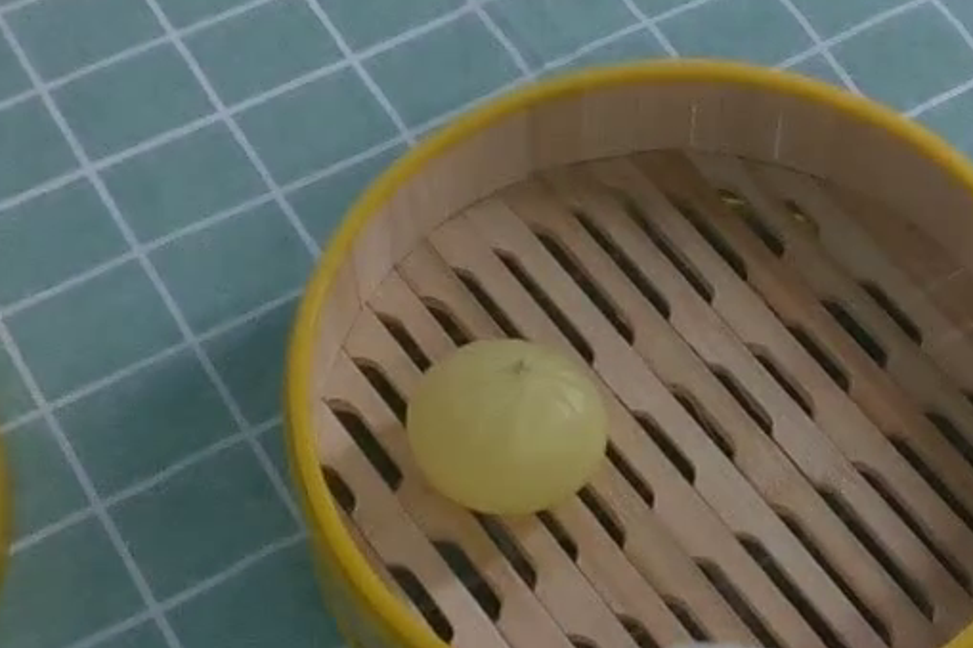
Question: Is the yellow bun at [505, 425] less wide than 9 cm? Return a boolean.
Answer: True

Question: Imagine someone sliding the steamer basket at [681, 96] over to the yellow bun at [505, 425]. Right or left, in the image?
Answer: Left.

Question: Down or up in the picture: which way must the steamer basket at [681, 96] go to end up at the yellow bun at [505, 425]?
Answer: Down.

